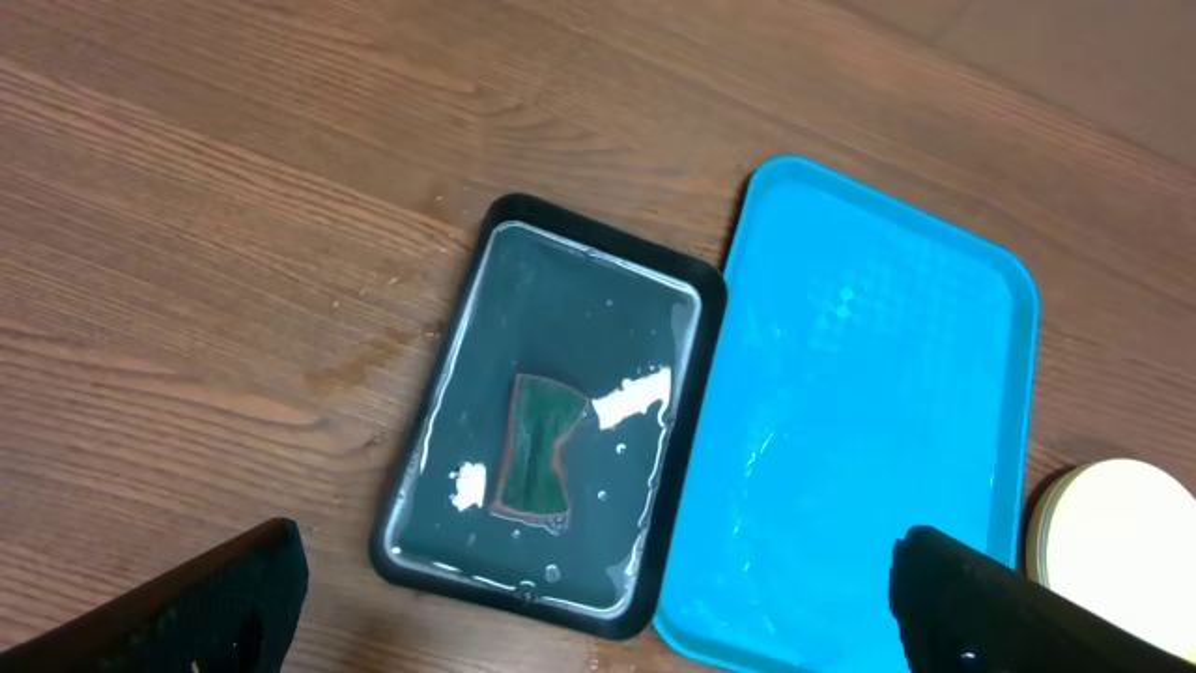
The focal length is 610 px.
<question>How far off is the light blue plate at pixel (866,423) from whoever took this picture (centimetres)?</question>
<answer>50</answer>
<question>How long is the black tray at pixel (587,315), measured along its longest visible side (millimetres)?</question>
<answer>279</answer>
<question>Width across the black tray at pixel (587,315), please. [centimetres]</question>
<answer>19</answer>
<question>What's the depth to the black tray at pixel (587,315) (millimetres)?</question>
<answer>457</answer>
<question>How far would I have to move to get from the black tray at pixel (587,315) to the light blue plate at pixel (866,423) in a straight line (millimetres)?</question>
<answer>250</answer>
